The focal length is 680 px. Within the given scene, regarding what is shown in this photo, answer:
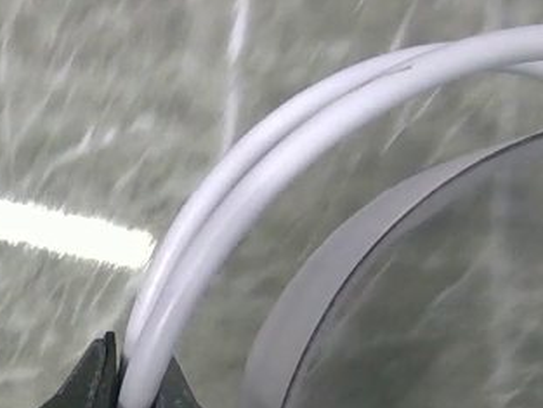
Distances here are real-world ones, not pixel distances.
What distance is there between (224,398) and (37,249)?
94 mm

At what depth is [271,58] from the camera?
27.7 cm

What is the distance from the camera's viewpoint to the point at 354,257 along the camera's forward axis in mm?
148

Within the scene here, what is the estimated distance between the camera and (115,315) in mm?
256

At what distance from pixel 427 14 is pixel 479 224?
8.5 cm

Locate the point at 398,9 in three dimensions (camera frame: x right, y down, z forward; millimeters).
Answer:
(48, -76, 287)

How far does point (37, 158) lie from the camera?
26.0cm

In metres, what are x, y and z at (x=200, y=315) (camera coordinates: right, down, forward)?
(-0.028, 0.043, 0.261)

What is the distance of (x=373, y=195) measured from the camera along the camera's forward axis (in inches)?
10.88

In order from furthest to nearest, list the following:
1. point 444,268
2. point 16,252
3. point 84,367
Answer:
point 444,268
point 16,252
point 84,367

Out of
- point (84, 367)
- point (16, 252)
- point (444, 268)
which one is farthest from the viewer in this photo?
point (444, 268)

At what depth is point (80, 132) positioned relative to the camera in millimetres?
263

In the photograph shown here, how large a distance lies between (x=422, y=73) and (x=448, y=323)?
0.550 ft

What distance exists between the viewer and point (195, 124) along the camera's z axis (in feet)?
0.89

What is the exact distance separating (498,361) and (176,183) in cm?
14.4

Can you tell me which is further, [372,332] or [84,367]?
[372,332]

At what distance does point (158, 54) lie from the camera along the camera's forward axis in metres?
0.27

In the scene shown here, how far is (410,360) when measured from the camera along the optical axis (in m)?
0.27

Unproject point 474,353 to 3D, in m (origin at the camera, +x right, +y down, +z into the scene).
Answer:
(0.078, 0.059, 0.274)

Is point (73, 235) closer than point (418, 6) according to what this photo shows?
Yes

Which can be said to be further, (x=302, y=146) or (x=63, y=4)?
(x=63, y=4)

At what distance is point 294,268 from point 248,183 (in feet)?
0.49

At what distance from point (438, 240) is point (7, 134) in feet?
0.57
